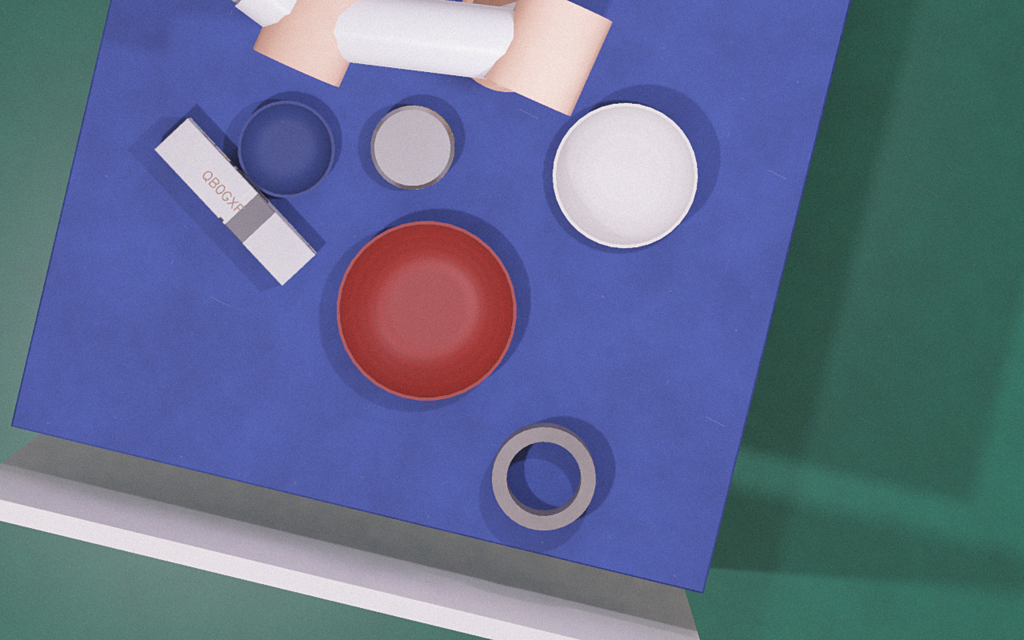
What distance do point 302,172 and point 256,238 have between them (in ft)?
0.286

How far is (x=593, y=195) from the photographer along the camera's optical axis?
3659 mm

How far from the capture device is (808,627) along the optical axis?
174.27 inches

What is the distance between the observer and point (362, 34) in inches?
131.48

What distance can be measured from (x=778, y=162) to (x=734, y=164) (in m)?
0.045

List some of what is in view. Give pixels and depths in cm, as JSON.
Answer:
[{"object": "can", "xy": [413, 147], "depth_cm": 362.6}]

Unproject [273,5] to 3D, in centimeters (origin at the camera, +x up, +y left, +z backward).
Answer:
(29.4, 22.3, -334.4)

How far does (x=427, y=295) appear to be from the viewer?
12.033 ft

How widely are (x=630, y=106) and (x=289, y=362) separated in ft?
1.439

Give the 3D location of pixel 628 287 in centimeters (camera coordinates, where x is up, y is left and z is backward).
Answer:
(3.3, -11.9, -367.0)

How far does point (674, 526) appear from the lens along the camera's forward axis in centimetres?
368.8

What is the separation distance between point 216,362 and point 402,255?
0.724ft

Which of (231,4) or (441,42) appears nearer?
(441,42)

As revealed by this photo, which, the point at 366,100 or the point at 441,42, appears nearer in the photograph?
the point at 441,42

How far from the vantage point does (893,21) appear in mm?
4373

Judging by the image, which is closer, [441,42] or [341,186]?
[441,42]

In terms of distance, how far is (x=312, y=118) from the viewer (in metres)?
3.644

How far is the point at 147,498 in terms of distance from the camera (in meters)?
3.774
